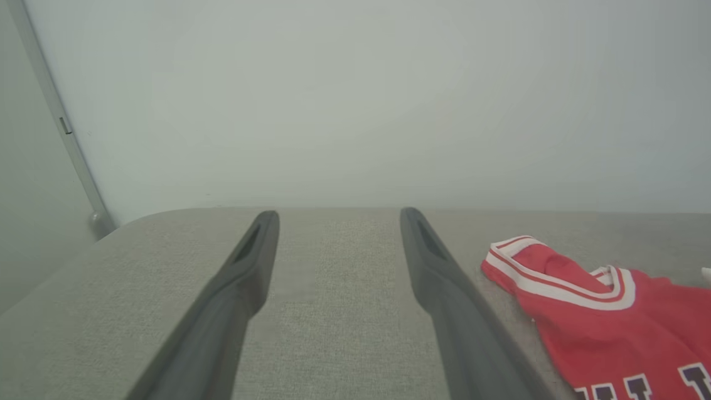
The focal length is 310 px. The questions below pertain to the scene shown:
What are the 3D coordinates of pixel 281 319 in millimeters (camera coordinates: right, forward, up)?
(-66, 272, -107)

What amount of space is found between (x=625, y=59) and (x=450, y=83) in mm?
308

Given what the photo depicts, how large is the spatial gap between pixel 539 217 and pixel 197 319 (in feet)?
1.557

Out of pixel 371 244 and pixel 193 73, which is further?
pixel 193 73

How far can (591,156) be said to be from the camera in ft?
1.947

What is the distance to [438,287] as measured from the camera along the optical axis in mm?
75

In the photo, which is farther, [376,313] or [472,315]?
[376,313]

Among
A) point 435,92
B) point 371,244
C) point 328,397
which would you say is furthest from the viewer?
point 435,92

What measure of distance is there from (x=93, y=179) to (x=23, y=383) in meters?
0.617

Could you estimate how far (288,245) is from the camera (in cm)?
37.7

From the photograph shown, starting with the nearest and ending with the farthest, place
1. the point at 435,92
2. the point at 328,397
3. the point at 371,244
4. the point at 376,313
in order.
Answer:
the point at 328,397
the point at 376,313
the point at 371,244
the point at 435,92

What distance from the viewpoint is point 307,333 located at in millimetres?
259

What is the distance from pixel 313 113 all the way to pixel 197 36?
0.249 metres

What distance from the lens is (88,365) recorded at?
0.777ft

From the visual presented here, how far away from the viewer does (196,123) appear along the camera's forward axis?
61.8 centimetres

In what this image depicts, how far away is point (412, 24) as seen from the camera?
51.6 centimetres

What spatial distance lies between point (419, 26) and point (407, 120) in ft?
0.532

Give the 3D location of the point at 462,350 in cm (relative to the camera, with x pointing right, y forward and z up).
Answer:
(2.1, 6.2, -3.0)

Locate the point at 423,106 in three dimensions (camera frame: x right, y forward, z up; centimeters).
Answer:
(12.8, 57.4, 17.6)

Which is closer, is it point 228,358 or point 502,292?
point 228,358

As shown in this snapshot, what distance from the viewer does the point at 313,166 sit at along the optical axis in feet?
2.107

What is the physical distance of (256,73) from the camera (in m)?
0.567

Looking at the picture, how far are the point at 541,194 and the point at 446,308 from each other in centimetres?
67.4
